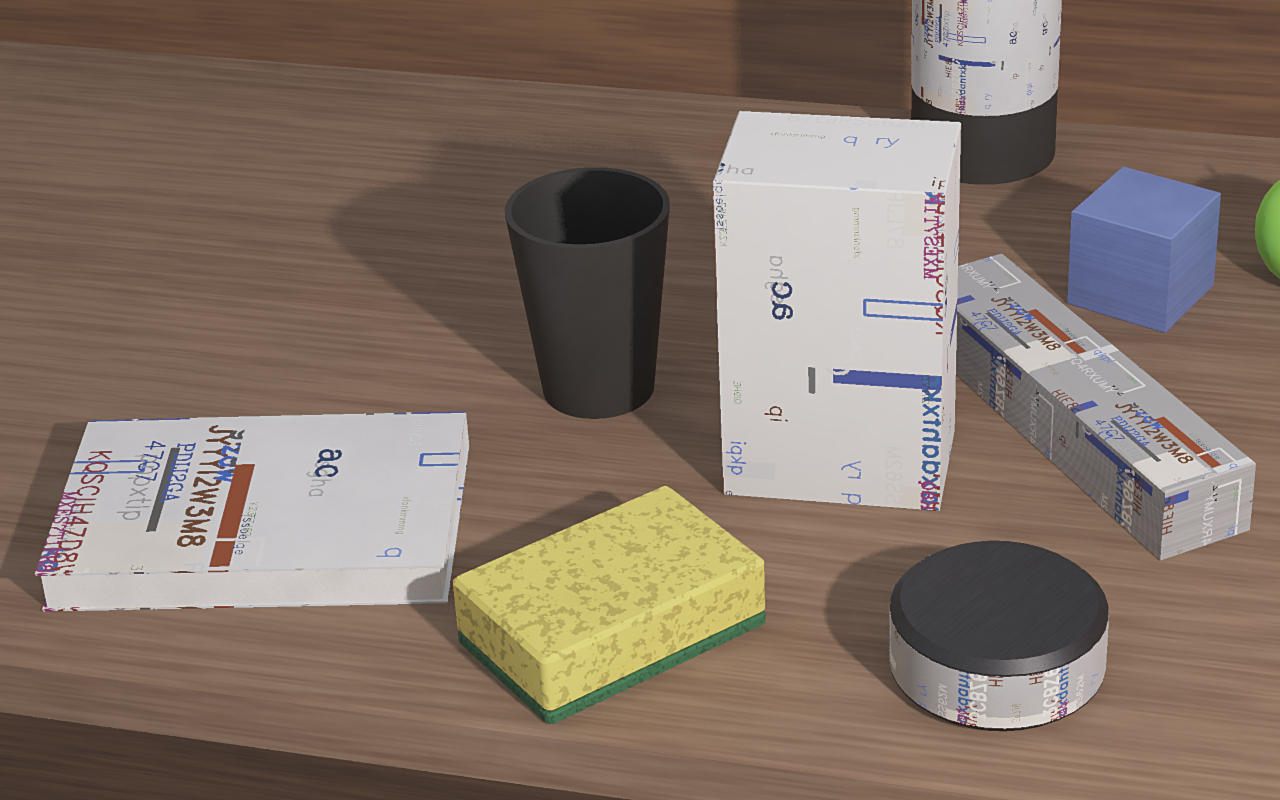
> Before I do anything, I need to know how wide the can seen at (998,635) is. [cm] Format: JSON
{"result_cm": 8}
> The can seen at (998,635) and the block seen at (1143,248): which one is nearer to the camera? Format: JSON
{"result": "can"}
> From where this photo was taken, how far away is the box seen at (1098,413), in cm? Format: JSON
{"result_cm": 118}
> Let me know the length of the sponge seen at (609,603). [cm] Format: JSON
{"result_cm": 12}
